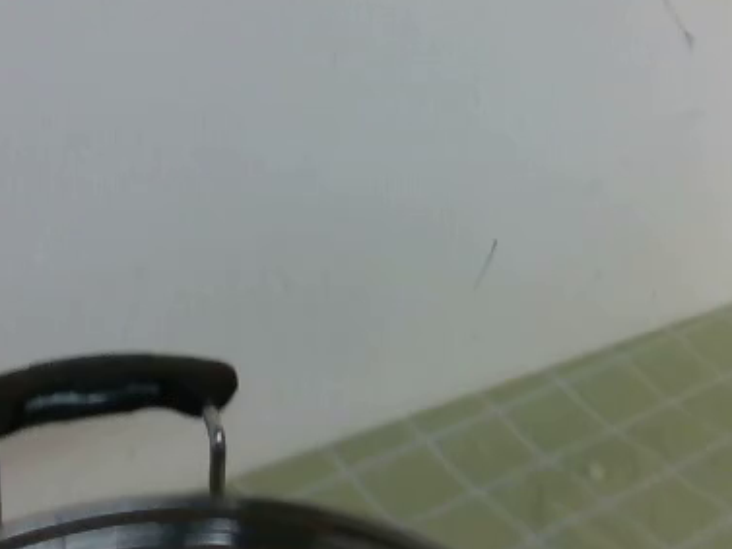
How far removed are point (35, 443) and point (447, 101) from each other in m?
0.23

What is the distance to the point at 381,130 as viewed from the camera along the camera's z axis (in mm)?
506

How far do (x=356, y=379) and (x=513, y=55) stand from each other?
179 mm

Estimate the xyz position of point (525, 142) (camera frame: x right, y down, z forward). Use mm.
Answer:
(76, -64, 562)

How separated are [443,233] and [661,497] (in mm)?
180

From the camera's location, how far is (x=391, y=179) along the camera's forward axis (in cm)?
52.6

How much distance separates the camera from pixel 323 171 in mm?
502

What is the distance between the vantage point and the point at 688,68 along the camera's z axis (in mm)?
600

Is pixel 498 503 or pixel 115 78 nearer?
pixel 115 78

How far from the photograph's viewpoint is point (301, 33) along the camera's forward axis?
1.499 ft

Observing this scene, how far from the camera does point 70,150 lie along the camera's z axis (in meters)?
0.43

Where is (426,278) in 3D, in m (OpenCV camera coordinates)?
(0.030, 0.002, 0.578)

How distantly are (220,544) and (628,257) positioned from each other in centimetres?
36.7

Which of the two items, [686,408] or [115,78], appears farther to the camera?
[686,408]

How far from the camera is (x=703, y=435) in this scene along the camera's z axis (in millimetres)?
646

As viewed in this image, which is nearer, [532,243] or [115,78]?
[115,78]

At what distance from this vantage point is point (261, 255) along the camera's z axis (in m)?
0.51

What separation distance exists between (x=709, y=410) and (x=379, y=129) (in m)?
0.29

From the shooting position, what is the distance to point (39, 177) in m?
0.43

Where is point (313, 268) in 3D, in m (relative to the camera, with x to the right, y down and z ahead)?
(-0.024, -0.003, 0.533)

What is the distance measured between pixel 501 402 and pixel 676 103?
0.625 ft
